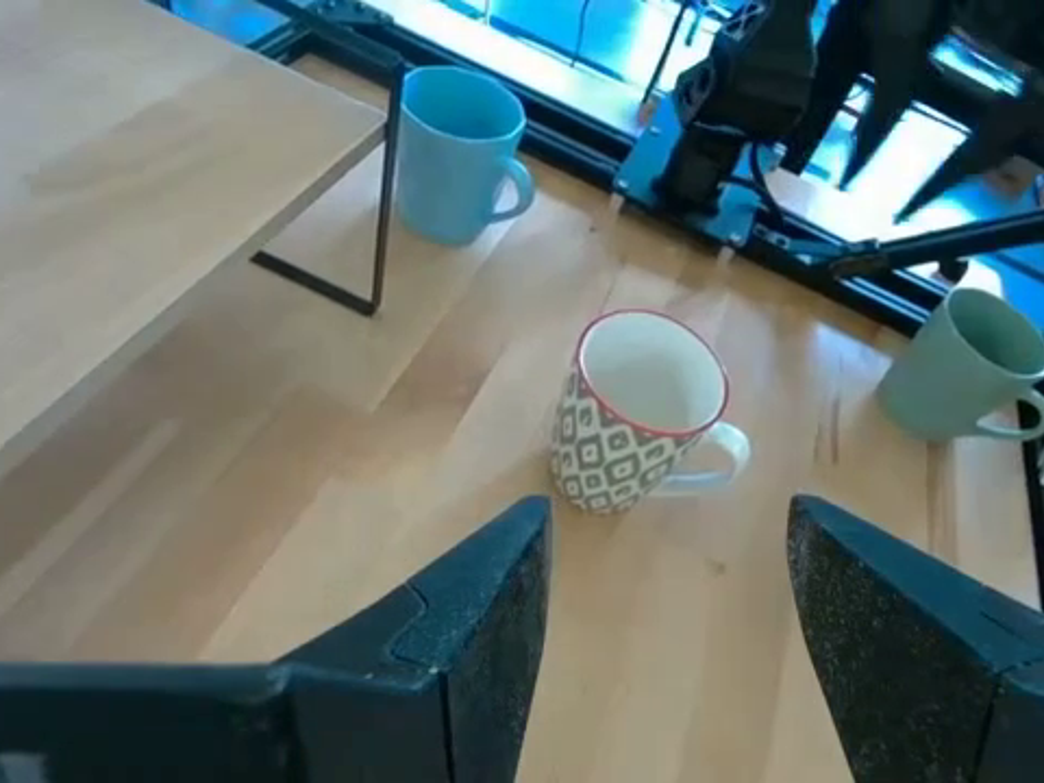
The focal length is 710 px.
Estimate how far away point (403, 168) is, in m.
0.488
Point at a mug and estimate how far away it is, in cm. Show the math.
Position in the image: (647, 390)
Edge pixels: (613, 314), (659, 493)
Size in pixels = √((659 − 613)² + (493 − 314)²) = 185 px
Physical size ≈ 10.7 cm
Depth = focal length × physical size ÷ size in pixels = 710 × 10.7 ÷ 185 = 41.1 cm
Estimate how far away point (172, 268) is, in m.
0.268
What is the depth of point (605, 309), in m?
0.548
